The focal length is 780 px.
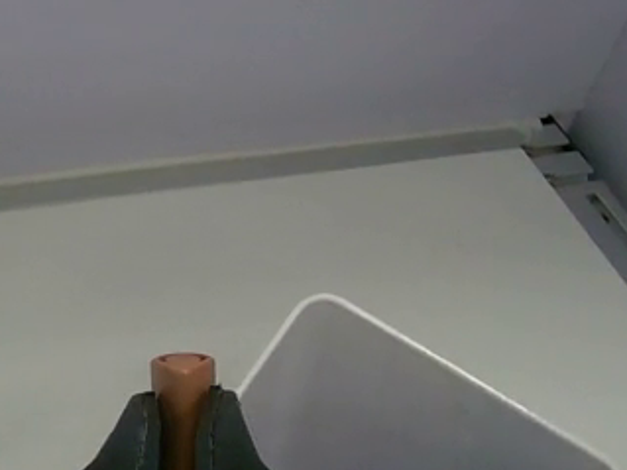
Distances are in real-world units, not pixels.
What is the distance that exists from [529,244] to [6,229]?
0.936 feet

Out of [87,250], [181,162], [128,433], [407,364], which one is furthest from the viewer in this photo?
[181,162]

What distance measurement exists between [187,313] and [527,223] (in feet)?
0.682

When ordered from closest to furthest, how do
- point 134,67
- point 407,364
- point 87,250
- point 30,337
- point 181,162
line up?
point 407,364 < point 30,337 < point 87,250 < point 134,67 < point 181,162

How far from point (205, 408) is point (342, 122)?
1.268 ft

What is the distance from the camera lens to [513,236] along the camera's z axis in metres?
0.454

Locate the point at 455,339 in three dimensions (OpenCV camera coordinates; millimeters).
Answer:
(69, 52, 393)

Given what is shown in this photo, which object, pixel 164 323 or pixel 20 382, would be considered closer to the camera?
pixel 20 382

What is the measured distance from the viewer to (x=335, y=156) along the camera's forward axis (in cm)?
48.6

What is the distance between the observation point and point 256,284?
39.6 cm

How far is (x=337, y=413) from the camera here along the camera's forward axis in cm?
23.4

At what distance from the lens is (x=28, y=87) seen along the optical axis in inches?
15.91

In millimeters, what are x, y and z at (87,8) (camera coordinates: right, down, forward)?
(-113, -112, 388)

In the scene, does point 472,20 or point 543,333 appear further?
point 472,20

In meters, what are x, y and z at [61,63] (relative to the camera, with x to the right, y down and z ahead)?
(-0.132, -0.089, 0.403)

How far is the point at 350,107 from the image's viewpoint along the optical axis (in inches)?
19.54

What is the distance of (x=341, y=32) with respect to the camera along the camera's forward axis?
45.5 centimetres

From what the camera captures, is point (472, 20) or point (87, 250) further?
point (472, 20)

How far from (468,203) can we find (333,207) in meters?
0.081

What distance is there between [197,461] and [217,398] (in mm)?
32

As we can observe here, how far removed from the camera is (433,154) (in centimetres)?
50.6

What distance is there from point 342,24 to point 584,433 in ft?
0.818

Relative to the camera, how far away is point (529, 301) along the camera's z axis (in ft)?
1.375
